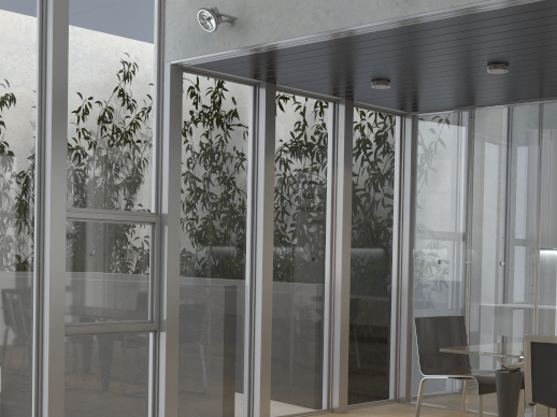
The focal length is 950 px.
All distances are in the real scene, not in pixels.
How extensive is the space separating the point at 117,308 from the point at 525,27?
131 inches

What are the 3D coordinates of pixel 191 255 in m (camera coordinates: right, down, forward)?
(-0.64, 0.35, 7.20)

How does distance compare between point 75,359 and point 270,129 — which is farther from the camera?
point 270,129

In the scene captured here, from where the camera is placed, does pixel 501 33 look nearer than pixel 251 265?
Yes

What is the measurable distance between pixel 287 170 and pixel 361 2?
2.43 m

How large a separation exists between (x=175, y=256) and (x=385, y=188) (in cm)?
254

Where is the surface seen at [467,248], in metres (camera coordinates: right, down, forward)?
(1.66, 0.35, 8.30)

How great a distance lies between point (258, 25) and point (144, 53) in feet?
3.42

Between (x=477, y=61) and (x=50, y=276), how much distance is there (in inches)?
125

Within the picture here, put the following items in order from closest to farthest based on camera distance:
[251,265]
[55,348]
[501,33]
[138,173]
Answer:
[501,33] < [55,348] < [138,173] < [251,265]

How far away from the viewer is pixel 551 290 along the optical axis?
303 inches

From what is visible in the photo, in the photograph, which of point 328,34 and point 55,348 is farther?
point 55,348

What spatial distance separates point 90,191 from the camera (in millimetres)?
6632

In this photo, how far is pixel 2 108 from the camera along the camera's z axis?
20.4 feet

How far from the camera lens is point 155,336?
6945 millimetres

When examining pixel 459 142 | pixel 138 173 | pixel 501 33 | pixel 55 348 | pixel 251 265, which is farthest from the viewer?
pixel 459 142

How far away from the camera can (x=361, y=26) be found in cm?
566

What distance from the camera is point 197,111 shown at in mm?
7277

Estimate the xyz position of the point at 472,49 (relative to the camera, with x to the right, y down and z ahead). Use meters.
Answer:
(1.25, -1.02, 6.16)

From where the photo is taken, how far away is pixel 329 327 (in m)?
8.19

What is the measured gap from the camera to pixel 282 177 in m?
7.86

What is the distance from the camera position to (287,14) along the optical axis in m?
6.12

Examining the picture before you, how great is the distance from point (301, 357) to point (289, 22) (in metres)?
3.04
